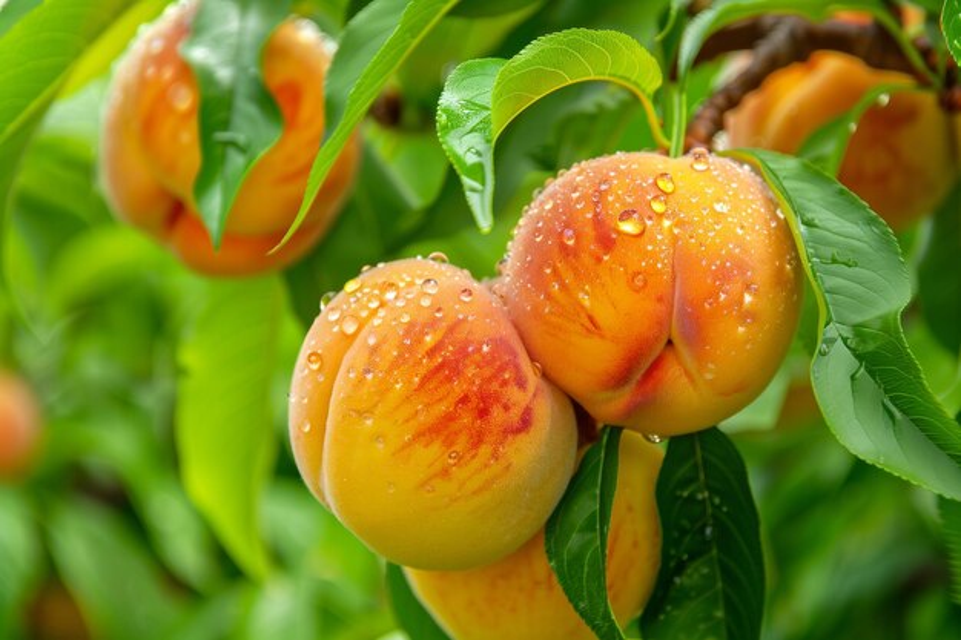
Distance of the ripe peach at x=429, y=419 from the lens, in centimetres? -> Approximately 47.3 centimetres.
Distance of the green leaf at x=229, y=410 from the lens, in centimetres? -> Approximately 69.2 centimetres.
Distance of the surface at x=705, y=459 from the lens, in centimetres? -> Approximately 51.8 centimetres.
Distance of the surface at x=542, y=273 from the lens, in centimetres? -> Approximately 48.1 centimetres.
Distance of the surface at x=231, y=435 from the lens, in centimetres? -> Approximately 69.6 centimetres.
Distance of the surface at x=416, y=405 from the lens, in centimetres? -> Approximately 47.4 centimetres.
